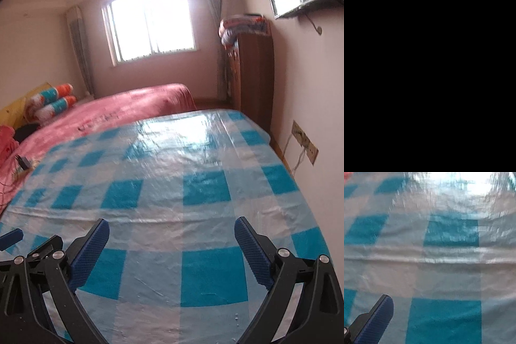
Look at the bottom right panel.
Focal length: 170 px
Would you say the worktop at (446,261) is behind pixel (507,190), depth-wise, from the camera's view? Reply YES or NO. NO.
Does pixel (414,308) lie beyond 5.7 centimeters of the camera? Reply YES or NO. YES.
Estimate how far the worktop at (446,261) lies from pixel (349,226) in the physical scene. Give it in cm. 14.9 centimeters.
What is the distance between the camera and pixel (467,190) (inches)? 8.9 inches.
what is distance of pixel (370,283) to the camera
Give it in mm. 154 millimeters.
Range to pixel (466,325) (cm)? 11.7 centimeters.
